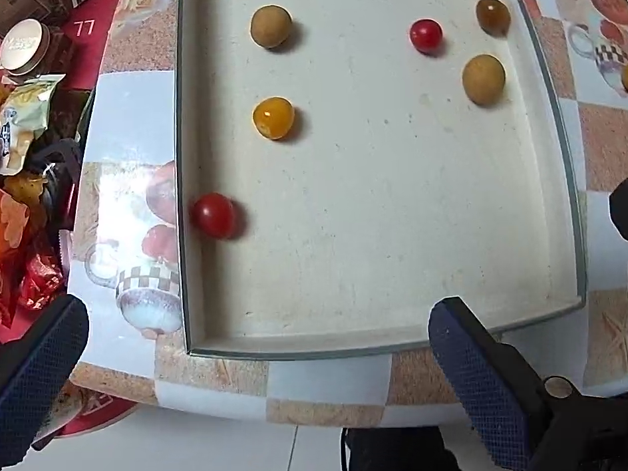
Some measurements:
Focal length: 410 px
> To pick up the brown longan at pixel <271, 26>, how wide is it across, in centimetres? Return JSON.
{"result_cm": 2.6}
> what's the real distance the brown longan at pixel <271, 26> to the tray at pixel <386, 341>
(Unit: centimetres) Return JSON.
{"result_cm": 17.9}
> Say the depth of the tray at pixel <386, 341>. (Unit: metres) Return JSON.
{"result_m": 0.179}
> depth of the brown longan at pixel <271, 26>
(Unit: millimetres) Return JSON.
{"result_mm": 223}
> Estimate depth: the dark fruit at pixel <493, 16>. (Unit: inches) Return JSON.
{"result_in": 8.4}
